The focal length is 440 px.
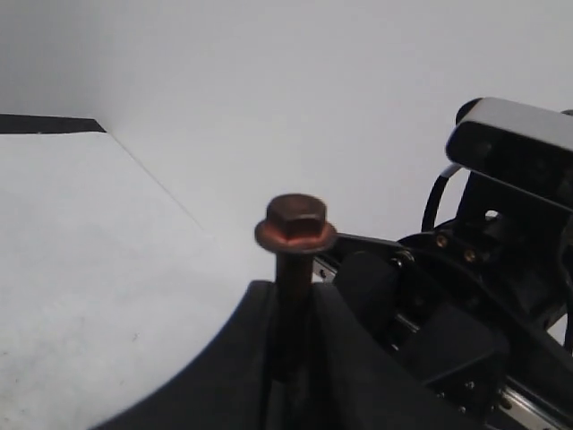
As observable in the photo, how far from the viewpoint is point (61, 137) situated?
0.712 metres

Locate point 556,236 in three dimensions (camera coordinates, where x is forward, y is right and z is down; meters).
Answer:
(0.174, 0.105, 0.016)

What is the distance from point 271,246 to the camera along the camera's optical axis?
103mm

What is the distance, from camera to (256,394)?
0.069m

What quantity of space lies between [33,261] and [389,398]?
52.0 centimetres

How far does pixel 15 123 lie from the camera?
25.94 inches

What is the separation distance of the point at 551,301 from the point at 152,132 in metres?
0.728

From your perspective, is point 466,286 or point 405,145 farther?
point 405,145

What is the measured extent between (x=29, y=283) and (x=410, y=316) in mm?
434

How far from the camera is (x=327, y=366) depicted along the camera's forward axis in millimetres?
83

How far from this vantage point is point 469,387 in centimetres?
14.1

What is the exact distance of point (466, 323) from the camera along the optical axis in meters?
0.142

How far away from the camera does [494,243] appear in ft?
0.583

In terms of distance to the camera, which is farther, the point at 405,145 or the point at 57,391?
the point at 405,145

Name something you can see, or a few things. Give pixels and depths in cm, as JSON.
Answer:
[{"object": "bolt", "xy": [295, 228], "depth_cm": 10.3}]

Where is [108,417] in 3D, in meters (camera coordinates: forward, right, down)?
(0.416, -0.166, 0.206)

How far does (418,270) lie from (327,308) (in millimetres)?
85

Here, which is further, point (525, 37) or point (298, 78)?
point (298, 78)
